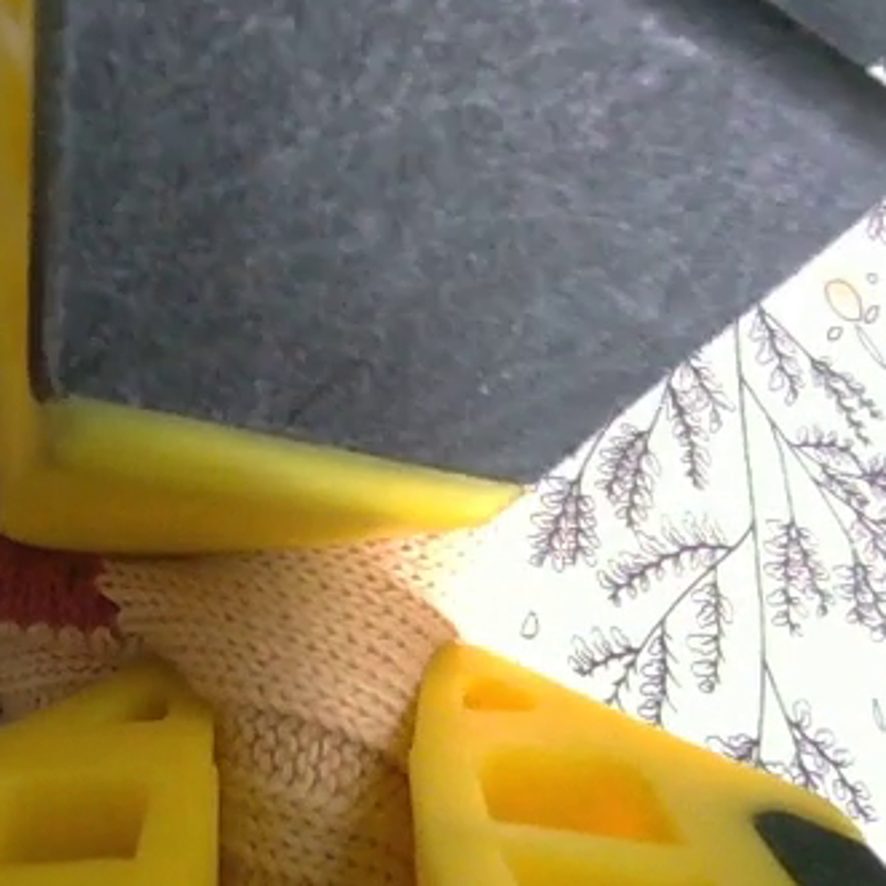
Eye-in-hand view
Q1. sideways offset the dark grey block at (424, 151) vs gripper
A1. Right 0.4 cm

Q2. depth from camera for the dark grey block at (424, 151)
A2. ~4.8 cm

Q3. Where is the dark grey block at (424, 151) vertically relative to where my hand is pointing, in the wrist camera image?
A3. Up 5.8 cm

